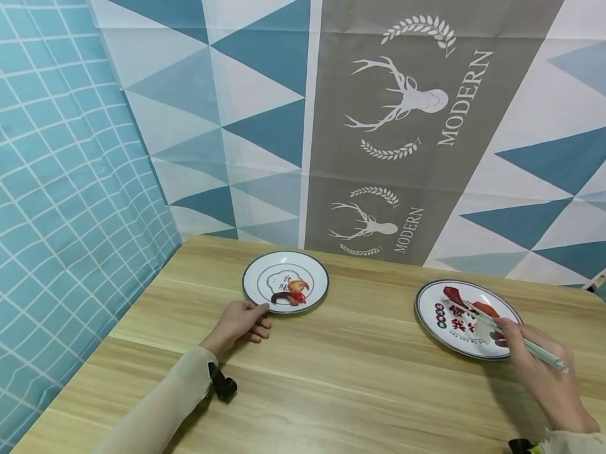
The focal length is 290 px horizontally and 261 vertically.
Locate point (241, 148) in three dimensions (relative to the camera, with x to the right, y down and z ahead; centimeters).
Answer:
(-12.8, -18.1, 60.2)

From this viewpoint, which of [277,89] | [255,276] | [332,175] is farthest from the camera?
[255,276]

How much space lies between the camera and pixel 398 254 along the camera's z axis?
2.413ft

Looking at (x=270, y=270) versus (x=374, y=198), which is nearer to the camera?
(x=374, y=198)

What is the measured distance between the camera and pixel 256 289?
65.9cm

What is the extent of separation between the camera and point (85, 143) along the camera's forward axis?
1.656 ft

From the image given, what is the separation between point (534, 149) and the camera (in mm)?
502

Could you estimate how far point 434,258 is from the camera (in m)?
0.720

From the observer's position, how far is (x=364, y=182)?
604 mm

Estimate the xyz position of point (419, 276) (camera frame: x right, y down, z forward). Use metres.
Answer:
(0.278, 0.132, 0.720)

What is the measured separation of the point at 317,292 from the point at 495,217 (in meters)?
0.399

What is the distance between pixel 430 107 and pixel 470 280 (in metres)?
0.455

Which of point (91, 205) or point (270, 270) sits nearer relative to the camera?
point (91, 205)

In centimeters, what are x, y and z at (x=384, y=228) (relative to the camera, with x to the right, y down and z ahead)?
(18.6, 0.4, 68.3)

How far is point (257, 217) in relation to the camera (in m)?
0.740

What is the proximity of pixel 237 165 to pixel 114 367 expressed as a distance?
0.492 metres

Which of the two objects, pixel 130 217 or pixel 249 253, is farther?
pixel 249 253

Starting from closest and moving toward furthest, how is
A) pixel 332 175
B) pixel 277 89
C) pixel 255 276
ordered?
pixel 277 89 → pixel 332 175 → pixel 255 276

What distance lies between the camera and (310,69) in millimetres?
475

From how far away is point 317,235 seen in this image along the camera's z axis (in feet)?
2.446

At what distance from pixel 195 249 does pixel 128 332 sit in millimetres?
275

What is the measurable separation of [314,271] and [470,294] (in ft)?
1.096

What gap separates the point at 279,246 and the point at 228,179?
0.238m
